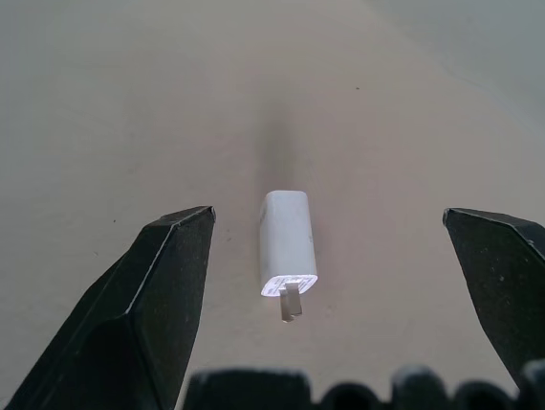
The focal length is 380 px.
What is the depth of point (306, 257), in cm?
16.4
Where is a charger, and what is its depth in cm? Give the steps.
Location: (287, 244)
Opposite edges: (260, 256), (314, 255)
Size in the image = √((314 − 260)² + (256 − 255)²) = 54 px
Real size ≈ 2.4 cm
Distance from the camera = focal length × real size ÷ size in the image = 380 × 2.4 ÷ 54 = 16.9 cm
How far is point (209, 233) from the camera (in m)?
0.100
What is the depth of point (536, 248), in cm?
6.8
